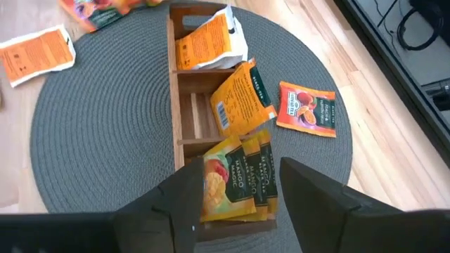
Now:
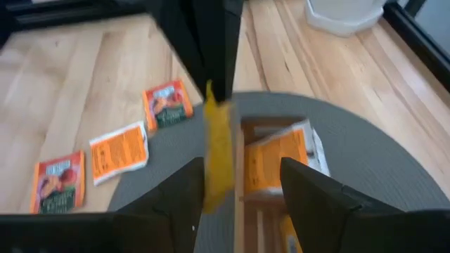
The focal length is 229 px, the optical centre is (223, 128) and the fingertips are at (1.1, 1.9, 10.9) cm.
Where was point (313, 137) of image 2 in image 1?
[234, 19]
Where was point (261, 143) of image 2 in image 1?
[190, 32]
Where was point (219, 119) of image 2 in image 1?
out of view
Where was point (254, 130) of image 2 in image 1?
[184, 21]
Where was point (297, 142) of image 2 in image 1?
[220, 23]
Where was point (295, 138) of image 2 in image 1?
[219, 20]
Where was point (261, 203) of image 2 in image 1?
[193, 83]
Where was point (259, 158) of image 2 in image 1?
[188, 43]
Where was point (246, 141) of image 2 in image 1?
[176, 34]
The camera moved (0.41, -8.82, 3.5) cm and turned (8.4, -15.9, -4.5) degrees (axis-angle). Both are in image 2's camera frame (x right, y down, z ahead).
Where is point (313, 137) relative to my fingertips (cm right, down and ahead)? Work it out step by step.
Match in image 1: (234, 19)
Lens distortion: small
Without the rotation = (234, 19) rotated by (-8.4, 15.9, 4.5) degrees = (305, 57)
Disparity in y = 57 - 137 = -80 px
Pixels from centre = 57 - 128 = -71 px
Depth = (focal length * move down - pixels from centre * move ahead) / disparity = (229 * (-8.82) - (-71) * 3.5) / (-80) = (-2019.78 - (-248.5)) / (-80) = -1771.28 / (-80) = 22.1 cm
Right of the camera = (x - centre x) * depth / focal length = (313 - 223) * 22.1 / 229 = 8.7 cm
Down from the camera = (y - centre y) * depth / focal length = (137 - 128) * 22.1 / 229 = 0.9 cm
From the fingertips = (right, down, depth) - fingertips = (8.7, 0.9, 22.1) - (1.1, 1.9, 10.9) = (7.6, -1.0, 11.2) cm
Is that point where the fingertips would close? no
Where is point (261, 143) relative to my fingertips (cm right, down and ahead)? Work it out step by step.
Match in image 1: (190, 32)
Lens distortion: small
Without the rotation = (190, 32) rotated by (-8.4, 15.9, 4.5) degrees = (260, 70)
Disparity in y = 70 - 143 = -73 px
Pixels from centre = 70 - 128 = -58 px
Depth = (focal length * move down - pixels from centre * move ahead) / disparity = (229 * (-8.82) - (-58) * 3.5) / (-73) = (-2019.78 - (-203)) / (-73) = -1816.78 / (-73) = 24.9 cm
Right of the camera = (x - centre x) * depth / focal length = (261 - 223) * 24.9 / 229 = 4.1 cm
Down from the camera = (y - centre y) * depth / focal length = (143 - 128) * 24.9 / 229 = 1.6 cm
From the fingertips = (right, down, depth) - fingertips = (4.1, 1.6, 24.9) - (1.1, 1.9, 10.9) = (3.0, -0.3, 14.0) cm
Is that point where the fingertips would close? no
